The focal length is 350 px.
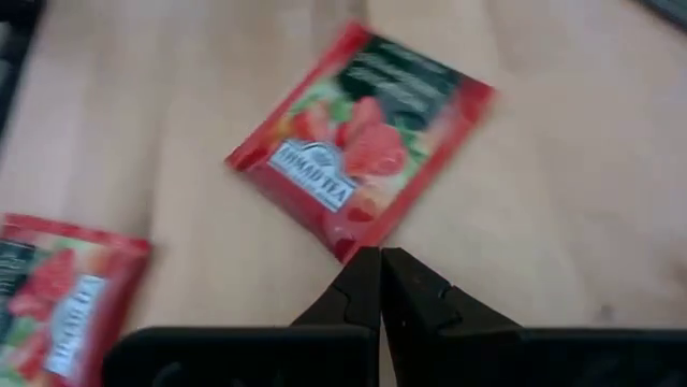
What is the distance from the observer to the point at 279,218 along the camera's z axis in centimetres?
12.5

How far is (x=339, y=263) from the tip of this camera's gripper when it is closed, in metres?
0.01

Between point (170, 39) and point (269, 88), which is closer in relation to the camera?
point (269, 88)

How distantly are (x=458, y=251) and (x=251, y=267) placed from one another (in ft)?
0.23

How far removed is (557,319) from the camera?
0.10 metres

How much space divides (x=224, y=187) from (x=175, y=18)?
10.0 cm

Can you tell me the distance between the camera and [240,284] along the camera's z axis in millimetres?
120

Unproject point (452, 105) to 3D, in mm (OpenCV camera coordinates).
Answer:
(37, -31, 123)

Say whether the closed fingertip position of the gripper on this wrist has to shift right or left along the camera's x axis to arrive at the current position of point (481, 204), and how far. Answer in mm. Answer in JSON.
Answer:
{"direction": "right", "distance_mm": 32}

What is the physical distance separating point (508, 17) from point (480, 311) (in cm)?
11.4

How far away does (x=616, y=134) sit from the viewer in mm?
108

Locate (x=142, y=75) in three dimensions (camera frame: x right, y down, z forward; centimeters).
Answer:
(-9.7, -5.6, 16.4)

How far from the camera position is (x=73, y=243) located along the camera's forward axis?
137 mm

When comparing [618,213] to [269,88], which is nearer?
[618,213]

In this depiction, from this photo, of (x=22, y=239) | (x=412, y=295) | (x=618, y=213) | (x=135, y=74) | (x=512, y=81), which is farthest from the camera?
(x=135, y=74)

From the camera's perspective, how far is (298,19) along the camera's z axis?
0.502 ft

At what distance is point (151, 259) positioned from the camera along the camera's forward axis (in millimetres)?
131

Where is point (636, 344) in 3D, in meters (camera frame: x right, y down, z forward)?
(0.031, 0.016, 0.037)

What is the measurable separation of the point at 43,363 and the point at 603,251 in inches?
7.28

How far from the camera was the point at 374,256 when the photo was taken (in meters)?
0.10

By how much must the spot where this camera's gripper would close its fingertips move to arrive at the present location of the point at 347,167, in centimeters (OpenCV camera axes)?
(-1.1, -2.8, 1.4)

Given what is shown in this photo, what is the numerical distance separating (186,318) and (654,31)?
0.18 m

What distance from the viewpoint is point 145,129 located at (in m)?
0.15

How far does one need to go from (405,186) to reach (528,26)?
2.98 inches

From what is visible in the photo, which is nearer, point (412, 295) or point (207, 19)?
point (412, 295)

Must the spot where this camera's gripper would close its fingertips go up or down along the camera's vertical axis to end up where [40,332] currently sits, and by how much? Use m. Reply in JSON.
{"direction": "down", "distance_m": 0.031}

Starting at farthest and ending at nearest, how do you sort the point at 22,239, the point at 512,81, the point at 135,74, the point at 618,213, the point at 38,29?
1. the point at 38,29
2. the point at 135,74
3. the point at 22,239
4. the point at 512,81
5. the point at 618,213
